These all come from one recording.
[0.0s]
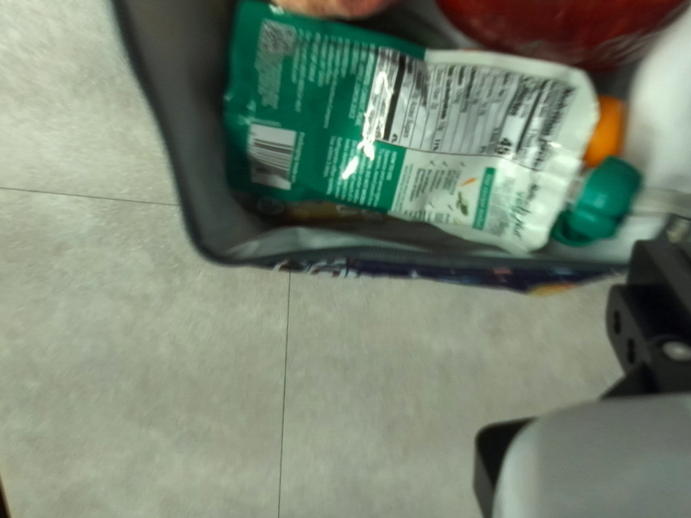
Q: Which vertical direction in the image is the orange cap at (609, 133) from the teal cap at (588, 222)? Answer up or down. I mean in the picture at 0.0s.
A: up
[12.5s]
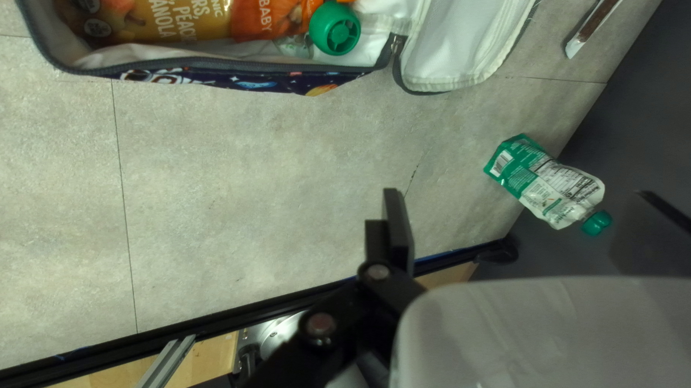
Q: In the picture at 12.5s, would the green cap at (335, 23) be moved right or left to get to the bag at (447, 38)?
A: right
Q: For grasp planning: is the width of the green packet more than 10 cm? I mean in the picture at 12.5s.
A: no
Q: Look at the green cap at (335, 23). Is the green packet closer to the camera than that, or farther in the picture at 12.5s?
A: farther
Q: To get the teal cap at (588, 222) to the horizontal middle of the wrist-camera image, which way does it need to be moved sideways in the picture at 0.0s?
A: left
